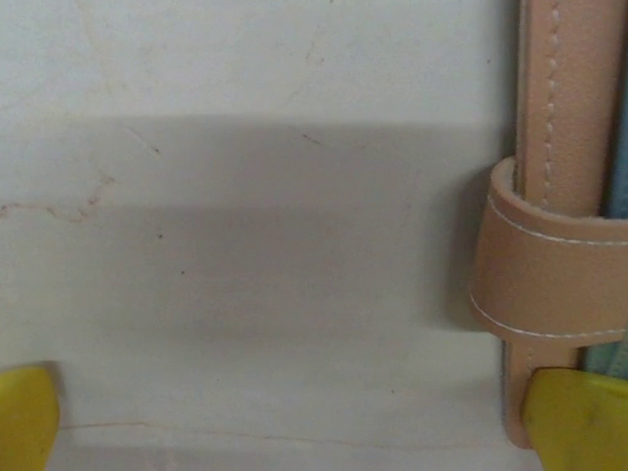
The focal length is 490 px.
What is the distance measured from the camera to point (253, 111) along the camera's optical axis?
0.072 meters

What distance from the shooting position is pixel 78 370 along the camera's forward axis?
3.73 inches

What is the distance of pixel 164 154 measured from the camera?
7.5 cm

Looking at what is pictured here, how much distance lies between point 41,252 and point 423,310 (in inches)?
2.66

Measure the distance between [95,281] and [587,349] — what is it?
0.084 meters

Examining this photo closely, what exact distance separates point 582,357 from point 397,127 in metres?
0.051

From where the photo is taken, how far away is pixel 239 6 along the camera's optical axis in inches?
2.56

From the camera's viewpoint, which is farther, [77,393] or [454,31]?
[77,393]

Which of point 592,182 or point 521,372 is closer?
point 592,182

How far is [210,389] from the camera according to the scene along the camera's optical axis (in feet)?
0.317

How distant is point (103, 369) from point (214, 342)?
24 mm

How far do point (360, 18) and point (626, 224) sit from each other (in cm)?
4.4

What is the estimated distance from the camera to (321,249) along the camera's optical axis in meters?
0.082

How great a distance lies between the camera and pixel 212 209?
0.079 meters

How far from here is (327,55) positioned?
0.223 feet

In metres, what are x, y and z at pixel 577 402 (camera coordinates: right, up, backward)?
(0.043, -0.027, -0.084)

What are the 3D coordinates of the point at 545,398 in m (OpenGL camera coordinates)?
(0.041, -0.029, -0.092)

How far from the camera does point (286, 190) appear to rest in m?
0.078

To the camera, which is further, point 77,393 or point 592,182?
point 77,393

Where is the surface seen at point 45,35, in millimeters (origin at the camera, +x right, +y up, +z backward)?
(-39, 29, -66)

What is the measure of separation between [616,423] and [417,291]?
0.034 m
